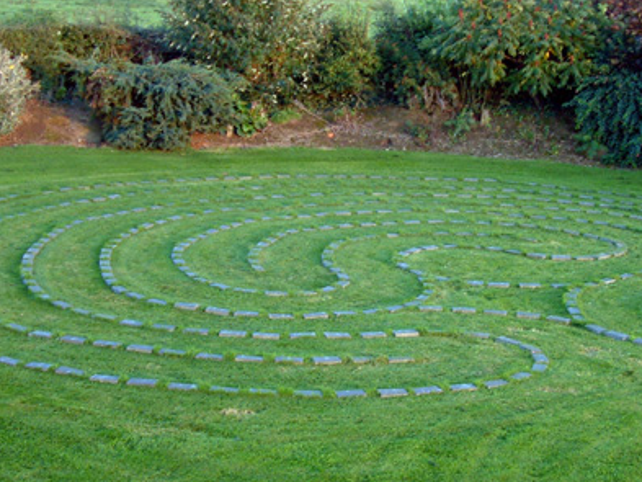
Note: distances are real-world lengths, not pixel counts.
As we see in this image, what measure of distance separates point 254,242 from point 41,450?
16.2 ft

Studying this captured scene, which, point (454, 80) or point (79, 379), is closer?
point (79, 379)

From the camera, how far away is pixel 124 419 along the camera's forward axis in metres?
5.46

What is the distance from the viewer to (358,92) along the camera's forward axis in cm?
1744

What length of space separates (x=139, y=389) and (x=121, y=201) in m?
6.05

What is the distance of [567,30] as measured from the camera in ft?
52.1

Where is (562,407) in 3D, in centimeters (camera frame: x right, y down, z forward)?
(151, 104, 560)

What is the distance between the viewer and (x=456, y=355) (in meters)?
6.58

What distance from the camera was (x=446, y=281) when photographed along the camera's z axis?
8483mm

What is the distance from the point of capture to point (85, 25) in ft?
57.7

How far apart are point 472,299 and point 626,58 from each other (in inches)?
358

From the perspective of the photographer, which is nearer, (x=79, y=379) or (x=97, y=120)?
(x=79, y=379)

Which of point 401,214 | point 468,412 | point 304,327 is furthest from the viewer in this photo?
point 401,214

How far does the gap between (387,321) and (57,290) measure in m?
2.91

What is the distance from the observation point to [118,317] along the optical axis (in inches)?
290

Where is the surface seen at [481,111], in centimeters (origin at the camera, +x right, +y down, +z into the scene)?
(304, -246, 1701)

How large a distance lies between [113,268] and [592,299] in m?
4.44

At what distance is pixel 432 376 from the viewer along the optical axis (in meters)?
6.15

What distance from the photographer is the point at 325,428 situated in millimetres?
5297

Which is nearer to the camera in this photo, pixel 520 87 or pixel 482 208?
pixel 482 208

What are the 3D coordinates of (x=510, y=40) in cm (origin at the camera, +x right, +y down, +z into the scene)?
(336, -357, 1577)

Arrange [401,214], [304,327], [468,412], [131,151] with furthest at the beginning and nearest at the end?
[131,151], [401,214], [304,327], [468,412]

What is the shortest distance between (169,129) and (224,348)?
903cm
